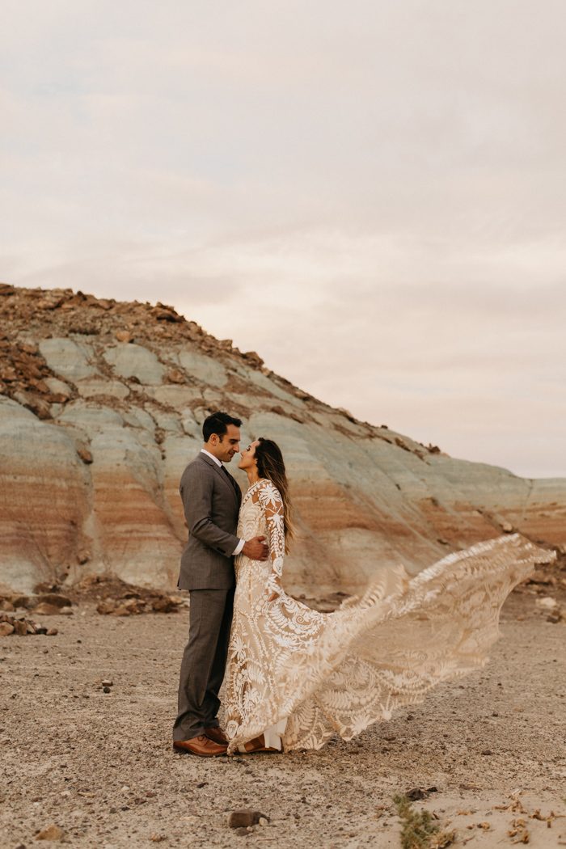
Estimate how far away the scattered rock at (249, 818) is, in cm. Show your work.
Opposite edges: (228, 820), (268, 817)
Real size ≈ 23.0 cm
Size in pixels = sqrt((268 - 228)^2 + (820 - 817)^2) = 40 px
Focal length ≈ 990 px
Distance = focal length * real size / size in pixels = 990 * 23.0 / 40 = 569.2 cm
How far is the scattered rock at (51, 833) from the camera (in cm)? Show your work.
Opposite edges: (36, 834), (65, 834)
Real size ≈ 16.3 cm
Size in pixels = 65 - 36 = 29 px
Distance = focal length * real size / size in pixels = 990 * 16.3 / 29 = 556.4 cm
